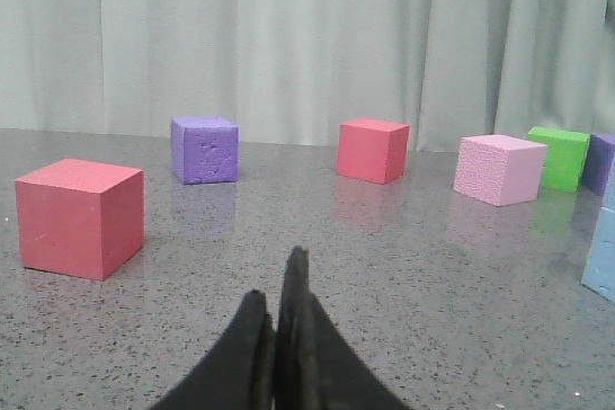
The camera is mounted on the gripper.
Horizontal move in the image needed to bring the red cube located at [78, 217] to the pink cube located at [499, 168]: right.
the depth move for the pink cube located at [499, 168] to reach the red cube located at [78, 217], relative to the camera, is closer
